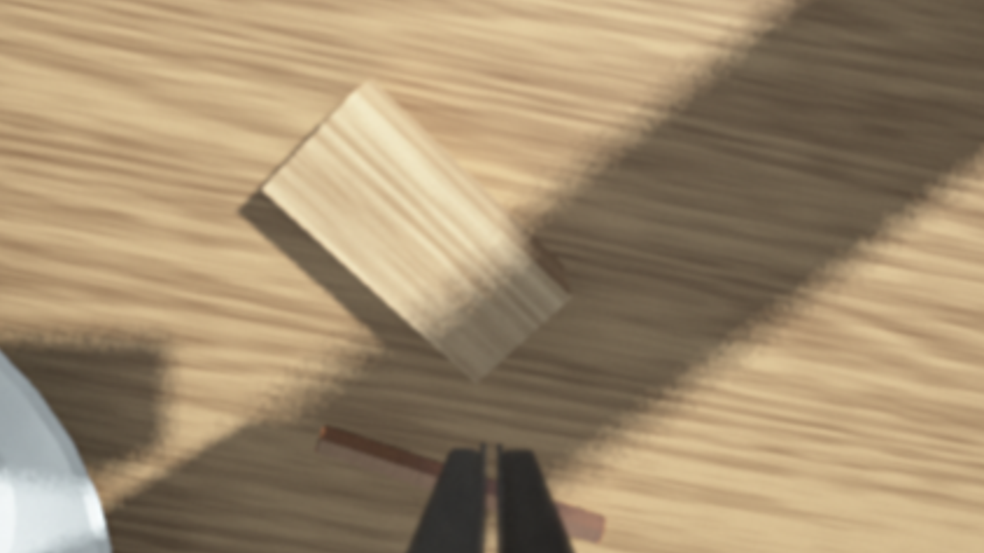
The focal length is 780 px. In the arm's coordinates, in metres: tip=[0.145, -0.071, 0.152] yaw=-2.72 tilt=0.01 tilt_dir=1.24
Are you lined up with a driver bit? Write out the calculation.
Driver bit: pixel (427, 470)
Going straight down, the gripper lands at: (494, 283)
Offset right in the picture ≈ -0.016 m
Offset up in the picture ≈ -0.054 m
Picture right, in the arm's axes = (cos(yaw), sin(yaw)) = (cos(-2.72), sin(-2.72)) = (-0.912, -0.409)
Picture up, in the arm's axes = (-sin(yaw), cos(yaw)) = (0.409, -0.912)
Move = offset right × picture right + offset up × picture up = -0.016 × (-0.912, -0.409) + (-0.054) × (0.409, -0.912) = (-0.007, 0.056) m
New position = tip + move = (0.145, -0.071) + (-0.007, 0.056) = (0.138, -0.015) m
Distance to move = √((-0.007)² + 0.056²) = 0.056 m
Lined up (within 0.02 m)? 0.056 ≥ 0.02, so no
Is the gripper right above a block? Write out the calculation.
Block: pixel (420, 232)
Going straight down, the gripper lands at: (494, 283)
Offset right in the picture ≈ -0.015 m
Offset up in the picture ≈ 0.011 m
Picture right, in the arm's axes = (cos(yaw), sin(yaw)) = (cos(-2.72), sin(-2.72)) = (-0.912, -0.409)
Picture up, in the arm's axes = (-sin(yaw), cos(yaw)) = (0.409, -0.912)
Move = offset right × picture right + offset up × picture up = -0.015 × (-0.912, -0.409) + 0.011 × (0.409, -0.912) = (0.018, -0.004) m
New position = tip + move = (0.145, -0.071) + (0.018, -0.004) = (0.163, -0.075) m
Distance to move = √(0.018² + (-0.004)²) = 0.018 m
Lined up (within 0.02 m)? 0.018 < 0.02, so yes
